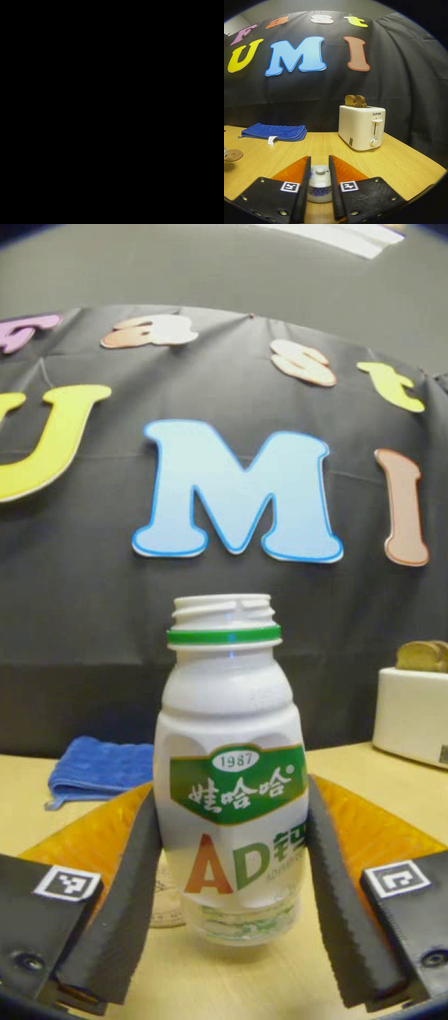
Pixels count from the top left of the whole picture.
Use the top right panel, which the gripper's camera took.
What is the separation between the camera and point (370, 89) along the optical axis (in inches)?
22.12

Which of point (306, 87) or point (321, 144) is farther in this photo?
point (306, 87)

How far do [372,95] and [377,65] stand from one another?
24.4cm

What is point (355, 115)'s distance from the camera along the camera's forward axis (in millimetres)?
316

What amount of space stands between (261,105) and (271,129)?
0.18 meters

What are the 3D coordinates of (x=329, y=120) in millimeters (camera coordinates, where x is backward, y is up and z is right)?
(-542, -53, -33)

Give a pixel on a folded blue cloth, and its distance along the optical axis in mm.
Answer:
(274, 131), 417 mm

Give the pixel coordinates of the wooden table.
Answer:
(397,164)

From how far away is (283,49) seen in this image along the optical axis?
0.42 metres

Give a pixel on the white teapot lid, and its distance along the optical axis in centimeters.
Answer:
(320, 174), 8.9 centimeters

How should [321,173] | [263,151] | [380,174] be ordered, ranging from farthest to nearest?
[263,151], [380,174], [321,173]

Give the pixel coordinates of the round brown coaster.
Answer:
[233, 155]

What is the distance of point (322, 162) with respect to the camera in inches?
9.92

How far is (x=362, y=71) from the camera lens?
540 millimetres

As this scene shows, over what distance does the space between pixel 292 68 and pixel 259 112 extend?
1.168 feet

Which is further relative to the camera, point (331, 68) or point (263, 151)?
point (331, 68)

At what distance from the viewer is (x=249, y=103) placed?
16.92 inches

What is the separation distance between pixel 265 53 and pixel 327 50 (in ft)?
1.28

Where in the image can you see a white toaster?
(362, 127)

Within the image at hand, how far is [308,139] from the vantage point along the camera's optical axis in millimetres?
418

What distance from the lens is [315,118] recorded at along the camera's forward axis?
1.729ft

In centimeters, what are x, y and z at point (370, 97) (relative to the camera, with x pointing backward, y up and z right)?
(-56.7, 9.8, 21.2)
